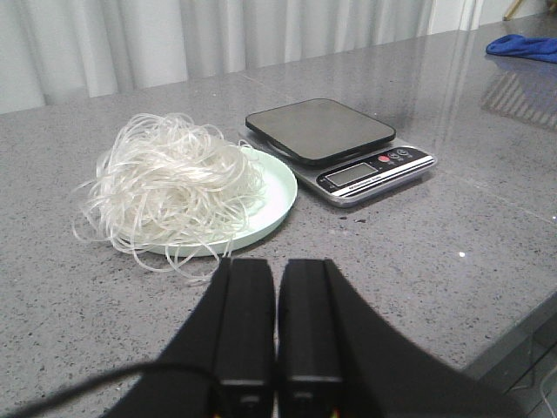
Input: So how far away from us is the point at (248, 225) in this picture?
Output: Roughly 382 mm.
Input: Tell me whether the point at (316, 218) is closer to the camera than the point at (439, 380). Return a boolean.
Output: False
Input: From the camera's point of view, which is nearer: the point at (278, 43) or the point at (253, 170)?
Output: The point at (253, 170).
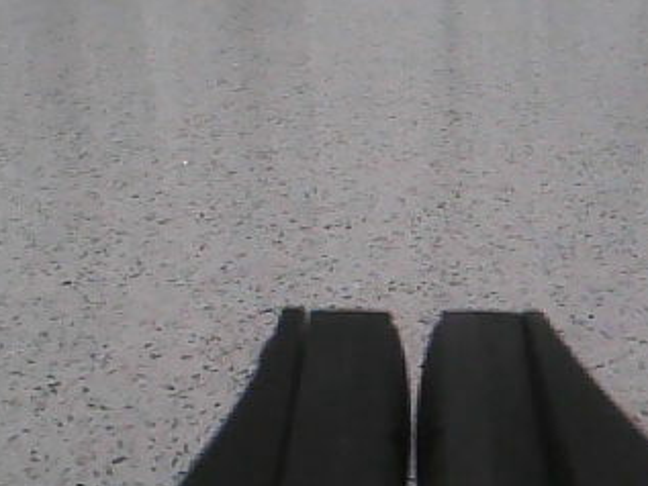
Input: So how far away from us is the point at (516, 229) in this picture?
Output: Roughly 358 mm.
Input: Tell me whether the point at (50, 272) is closer to the camera than the point at (285, 391). Return a boolean.
Output: False
Input: From the camera's point of view, which is nearer: the point at (301, 339) or the point at (599, 450)?
Output: The point at (599, 450).
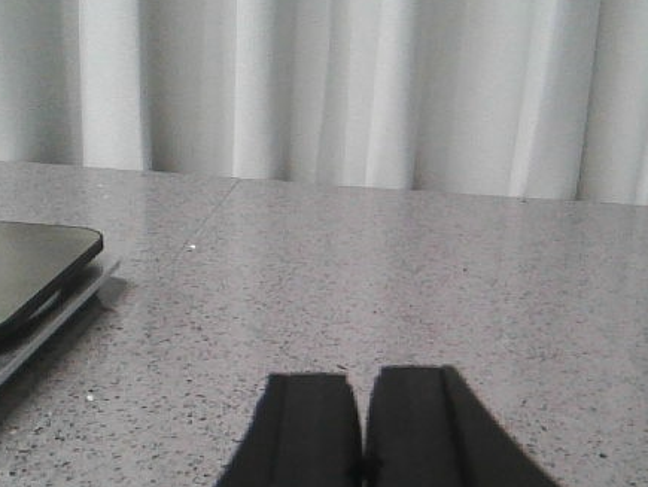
Input: So how far away from us is the point at (538, 14) in this picture?
Output: Roughly 662 mm.
Input: Tell me whether the point at (338, 475) is closer to the camera than the point at (435, 36). Return a boolean.
Output: True
Input: From the camera's point of view, which is nearer: the point at (11, 359) or the point at (151, 174)?
Output: The point at (11, 359).
